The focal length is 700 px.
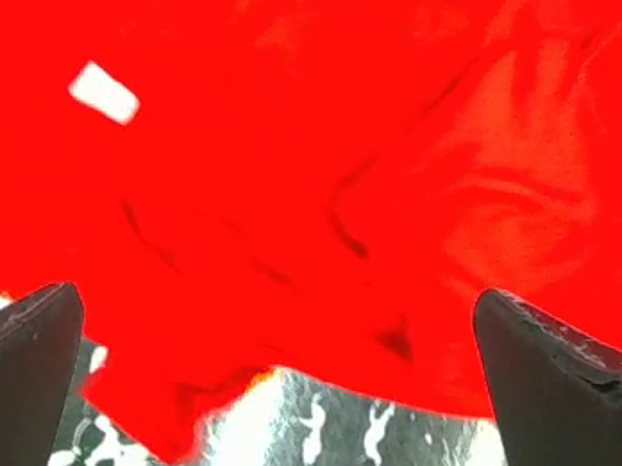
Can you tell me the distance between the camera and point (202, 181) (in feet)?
1.110

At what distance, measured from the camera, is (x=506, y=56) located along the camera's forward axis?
382 millimetres

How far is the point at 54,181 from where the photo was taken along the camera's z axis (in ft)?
1.063

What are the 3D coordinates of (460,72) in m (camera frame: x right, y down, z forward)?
(0.080, -0.087, 0.376)

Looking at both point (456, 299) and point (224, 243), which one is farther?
point (456, 299)

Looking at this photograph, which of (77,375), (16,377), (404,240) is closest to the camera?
(16,377)

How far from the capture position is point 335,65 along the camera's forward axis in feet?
1.176

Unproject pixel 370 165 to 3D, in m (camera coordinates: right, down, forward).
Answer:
(0.031, -0.035, 0.362)

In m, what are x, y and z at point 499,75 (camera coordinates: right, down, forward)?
(0.102, -0.086, 0.380)

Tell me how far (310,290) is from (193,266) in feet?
0.191

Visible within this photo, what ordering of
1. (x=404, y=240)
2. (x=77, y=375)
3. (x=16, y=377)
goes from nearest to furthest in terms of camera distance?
(x=16, y=377) < (x=77, y=375) < (x=404, y=240)

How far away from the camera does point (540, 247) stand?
1.242ft

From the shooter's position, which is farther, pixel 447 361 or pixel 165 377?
pixel 447 361

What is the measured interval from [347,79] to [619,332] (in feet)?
0.668

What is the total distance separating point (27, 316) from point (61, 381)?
0.074 ft

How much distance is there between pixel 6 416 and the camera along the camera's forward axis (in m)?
0.109

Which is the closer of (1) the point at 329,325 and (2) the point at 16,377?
(2) the point at 16,377

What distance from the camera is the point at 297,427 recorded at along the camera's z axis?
358 millimetres

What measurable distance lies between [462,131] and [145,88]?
16.6 centimetres

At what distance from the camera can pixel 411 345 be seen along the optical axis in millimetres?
360

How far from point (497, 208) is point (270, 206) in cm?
12.3

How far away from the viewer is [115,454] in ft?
1.094

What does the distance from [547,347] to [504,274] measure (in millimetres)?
267
